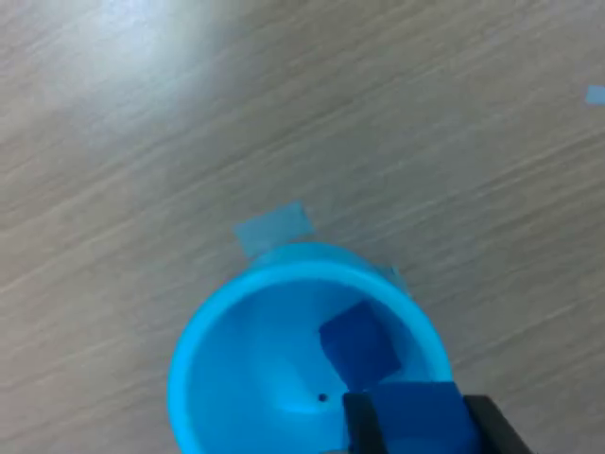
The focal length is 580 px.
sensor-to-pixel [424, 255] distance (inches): 10.6
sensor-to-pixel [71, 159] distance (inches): 10.3
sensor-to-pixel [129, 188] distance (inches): 10.4
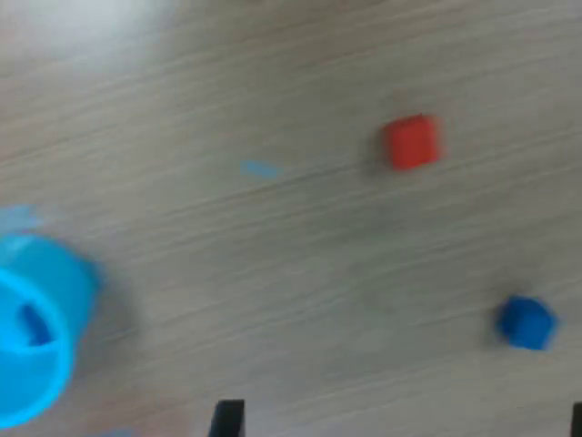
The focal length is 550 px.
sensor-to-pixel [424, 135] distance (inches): 12.8
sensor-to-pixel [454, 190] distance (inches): 14.3
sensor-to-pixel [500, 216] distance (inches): 14.6
